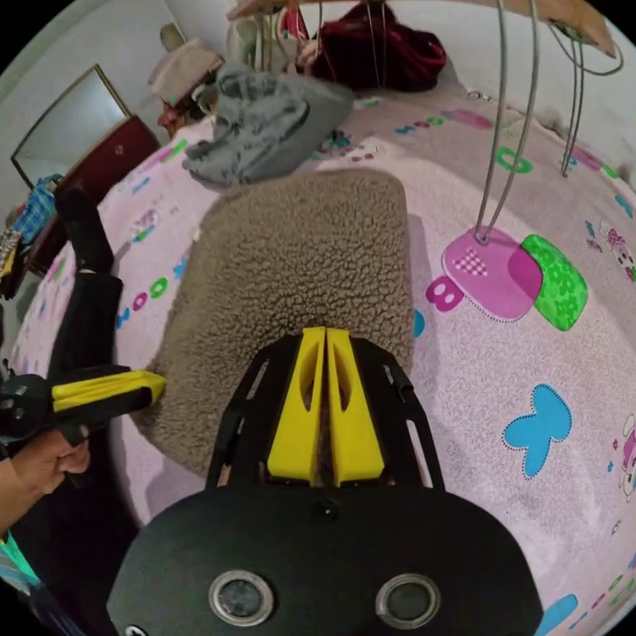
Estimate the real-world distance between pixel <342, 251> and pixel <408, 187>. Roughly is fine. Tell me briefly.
24 cm or so.
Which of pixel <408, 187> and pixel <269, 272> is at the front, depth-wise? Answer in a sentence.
The closer one is pixel <269, 272>.
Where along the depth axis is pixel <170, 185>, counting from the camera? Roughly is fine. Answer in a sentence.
The depth is 52 cm.
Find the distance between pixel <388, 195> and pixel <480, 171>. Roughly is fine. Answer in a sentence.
I get 29 cm.
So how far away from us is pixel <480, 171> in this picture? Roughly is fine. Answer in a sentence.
It's 33 cm away.
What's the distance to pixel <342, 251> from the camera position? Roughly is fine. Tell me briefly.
20 cm from the camera.
